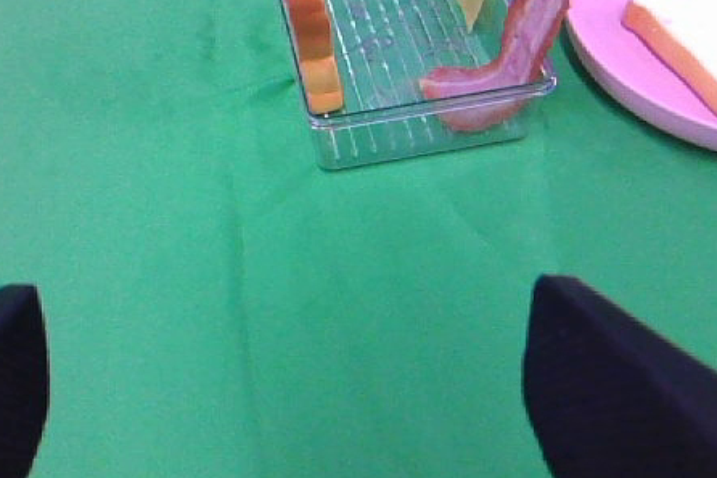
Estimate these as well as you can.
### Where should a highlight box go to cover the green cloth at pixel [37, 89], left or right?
left

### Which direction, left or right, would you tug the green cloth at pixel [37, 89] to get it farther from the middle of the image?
left

